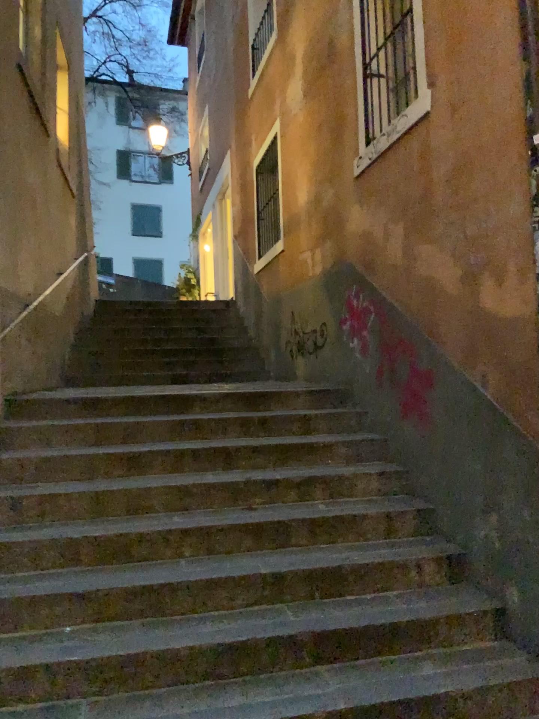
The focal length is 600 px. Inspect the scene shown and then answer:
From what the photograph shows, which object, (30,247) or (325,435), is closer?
(325,435)

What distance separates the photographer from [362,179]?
4.35 metres

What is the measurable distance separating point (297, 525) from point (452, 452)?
91 centimetres

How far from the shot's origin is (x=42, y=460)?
3.46m

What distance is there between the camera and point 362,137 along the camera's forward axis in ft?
14.4

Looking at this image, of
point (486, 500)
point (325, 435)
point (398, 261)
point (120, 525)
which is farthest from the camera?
point (325, 435)

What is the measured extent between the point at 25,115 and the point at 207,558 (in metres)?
3.61

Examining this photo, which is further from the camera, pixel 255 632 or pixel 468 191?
pixel 468 191

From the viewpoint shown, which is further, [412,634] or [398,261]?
[398,261]

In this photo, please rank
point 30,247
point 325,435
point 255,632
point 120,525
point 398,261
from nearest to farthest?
1. point 255,632
2. point 120,525
3. point 398,261
4. point 325,435
5. point 30,247

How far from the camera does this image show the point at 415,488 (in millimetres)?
3492

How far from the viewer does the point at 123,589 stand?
270 centimetres

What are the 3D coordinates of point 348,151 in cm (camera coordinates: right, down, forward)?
(63, -158, 473)

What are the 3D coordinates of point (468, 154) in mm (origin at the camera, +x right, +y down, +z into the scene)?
(1004, -987, 2990)

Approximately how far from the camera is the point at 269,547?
3062mm

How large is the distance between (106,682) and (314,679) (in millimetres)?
805

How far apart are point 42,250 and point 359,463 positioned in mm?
3042

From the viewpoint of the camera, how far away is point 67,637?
98.0 inches

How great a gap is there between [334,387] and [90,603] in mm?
2553

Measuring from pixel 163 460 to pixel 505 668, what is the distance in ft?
6.76

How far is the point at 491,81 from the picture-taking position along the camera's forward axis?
2.80 meters

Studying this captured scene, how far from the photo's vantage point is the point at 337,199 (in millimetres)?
4895

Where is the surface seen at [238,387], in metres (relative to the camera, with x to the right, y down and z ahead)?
(-0.23, 0.28, 4.58)
